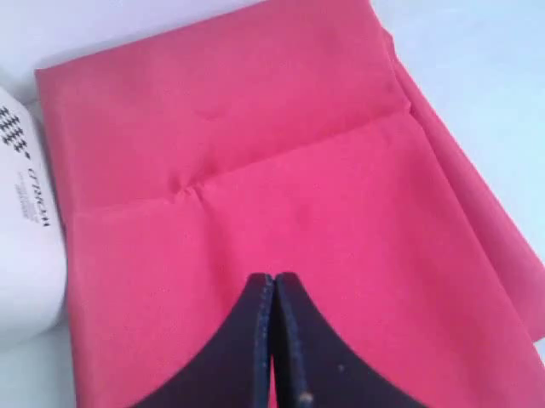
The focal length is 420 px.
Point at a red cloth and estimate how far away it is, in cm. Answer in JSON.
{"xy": [256, 195], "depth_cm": 35.7}
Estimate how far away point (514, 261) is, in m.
0.307
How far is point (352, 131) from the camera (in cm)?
36.1
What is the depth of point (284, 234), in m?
0.345
